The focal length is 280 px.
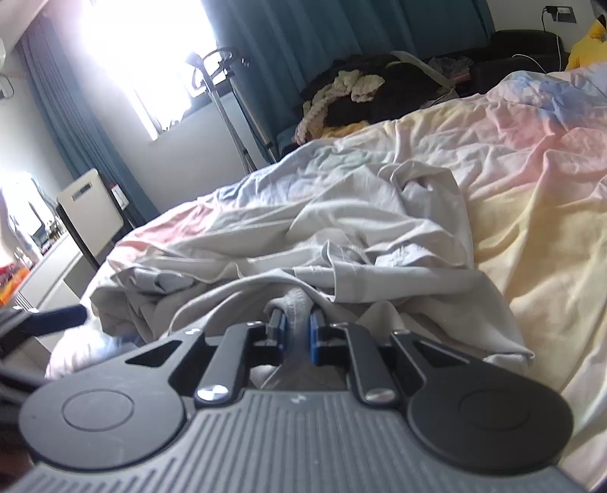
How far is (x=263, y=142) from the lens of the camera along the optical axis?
129.0 centimetres

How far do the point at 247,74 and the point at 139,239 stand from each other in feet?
3.721

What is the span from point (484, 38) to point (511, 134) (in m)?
1.593

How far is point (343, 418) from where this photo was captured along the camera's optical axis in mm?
49

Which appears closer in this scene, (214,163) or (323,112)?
(323,112)

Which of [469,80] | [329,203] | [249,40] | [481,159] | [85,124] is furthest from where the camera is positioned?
[85,124]

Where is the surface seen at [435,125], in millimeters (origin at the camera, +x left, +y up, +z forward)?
(-267, 229, 463)

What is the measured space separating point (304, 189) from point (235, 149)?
50.70 inches

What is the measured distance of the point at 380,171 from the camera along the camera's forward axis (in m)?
0.315

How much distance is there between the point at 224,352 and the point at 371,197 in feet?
0.863

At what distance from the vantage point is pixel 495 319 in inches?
6.02

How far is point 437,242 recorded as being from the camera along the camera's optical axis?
7.30 inches

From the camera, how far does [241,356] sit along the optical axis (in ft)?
0.236

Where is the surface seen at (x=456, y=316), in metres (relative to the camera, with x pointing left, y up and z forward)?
(-0.105, -0.047, 0.161)

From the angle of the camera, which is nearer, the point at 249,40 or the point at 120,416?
the point at 120,416

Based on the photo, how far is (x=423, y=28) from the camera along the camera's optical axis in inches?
45.02

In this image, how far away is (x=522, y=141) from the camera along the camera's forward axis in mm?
327

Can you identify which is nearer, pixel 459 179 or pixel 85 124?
pixel 459 179

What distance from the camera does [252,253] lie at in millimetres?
355

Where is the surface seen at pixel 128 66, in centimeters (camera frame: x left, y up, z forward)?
(111.7, 118.3, 134.4)

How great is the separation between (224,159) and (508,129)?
1569mm

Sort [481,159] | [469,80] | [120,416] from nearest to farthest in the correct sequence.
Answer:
[120,416] < [481,159] < [469,80]

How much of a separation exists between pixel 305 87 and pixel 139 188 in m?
1.329
